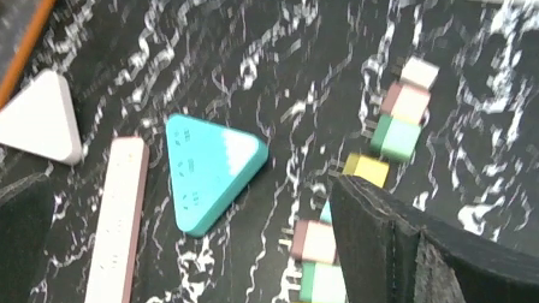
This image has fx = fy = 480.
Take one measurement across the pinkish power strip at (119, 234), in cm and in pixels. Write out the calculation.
Actual span ≈ 4.9 cm
Opposite edges: (97, 232), (137, 237)
Span in the image = √((137 - 97)² + (237 - 232)²) = 40 px
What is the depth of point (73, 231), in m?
0.602
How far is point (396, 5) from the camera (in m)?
0.622
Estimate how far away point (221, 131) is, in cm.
55.8
